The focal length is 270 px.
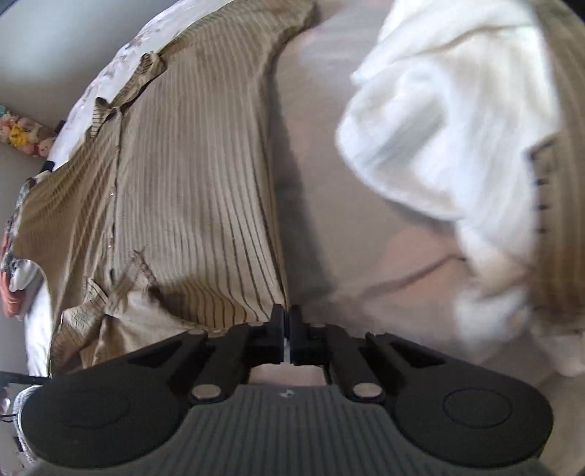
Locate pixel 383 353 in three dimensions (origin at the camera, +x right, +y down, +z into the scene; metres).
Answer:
(0.028, 0.032, 0.071)

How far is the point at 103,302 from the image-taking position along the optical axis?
33.0 cm

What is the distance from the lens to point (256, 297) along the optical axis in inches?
8.40

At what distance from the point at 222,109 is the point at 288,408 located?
0.32 m

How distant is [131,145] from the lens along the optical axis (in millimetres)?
394

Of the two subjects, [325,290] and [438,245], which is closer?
[438,245]

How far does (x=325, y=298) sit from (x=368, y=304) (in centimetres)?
3.1

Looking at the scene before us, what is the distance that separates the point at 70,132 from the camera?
0.76 m

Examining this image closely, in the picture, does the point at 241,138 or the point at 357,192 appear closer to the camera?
the point at 357,192

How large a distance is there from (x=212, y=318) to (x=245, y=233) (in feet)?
0.27

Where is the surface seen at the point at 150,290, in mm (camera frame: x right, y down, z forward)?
(-153, 51, 274)

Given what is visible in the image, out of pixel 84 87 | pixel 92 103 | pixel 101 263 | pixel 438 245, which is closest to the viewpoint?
pixel 438 245

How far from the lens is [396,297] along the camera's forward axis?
170 millimetres

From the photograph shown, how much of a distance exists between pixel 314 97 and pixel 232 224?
14.7 cm

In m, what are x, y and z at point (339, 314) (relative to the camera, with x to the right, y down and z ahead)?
(0.037, 0.049, 0.185)

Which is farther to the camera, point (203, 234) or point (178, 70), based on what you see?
point (178, 70)

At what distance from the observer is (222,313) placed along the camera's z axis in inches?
8.98

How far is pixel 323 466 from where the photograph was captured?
0.04 metres

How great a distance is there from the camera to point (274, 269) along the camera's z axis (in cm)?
20.7

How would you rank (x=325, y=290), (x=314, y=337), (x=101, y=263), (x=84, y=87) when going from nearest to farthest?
(x=314, y=337)
(x=325, y=290)
(x=101, y=263)
(x=84, y=87)

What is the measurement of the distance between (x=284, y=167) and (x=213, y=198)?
80mm

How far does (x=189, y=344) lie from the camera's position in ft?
0.25

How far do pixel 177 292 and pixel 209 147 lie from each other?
162 mm
